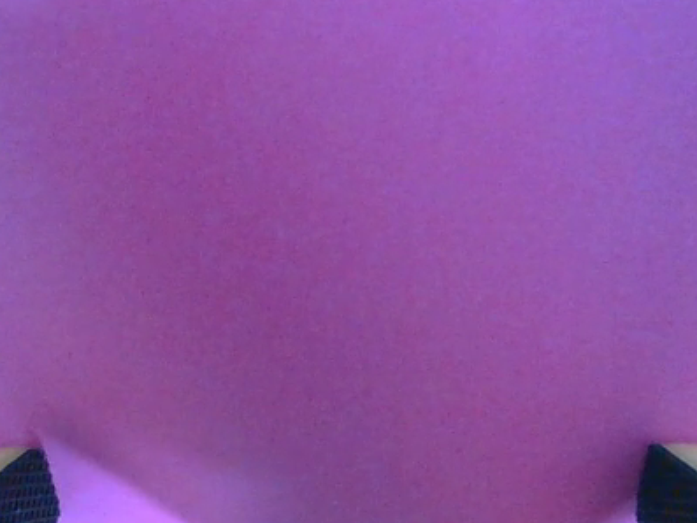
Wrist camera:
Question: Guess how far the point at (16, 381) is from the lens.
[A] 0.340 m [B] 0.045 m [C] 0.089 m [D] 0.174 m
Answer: C

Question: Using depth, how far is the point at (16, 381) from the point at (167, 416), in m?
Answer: 0.020 m.

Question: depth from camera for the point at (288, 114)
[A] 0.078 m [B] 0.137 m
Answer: A

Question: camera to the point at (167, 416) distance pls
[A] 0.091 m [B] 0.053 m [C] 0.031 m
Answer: A

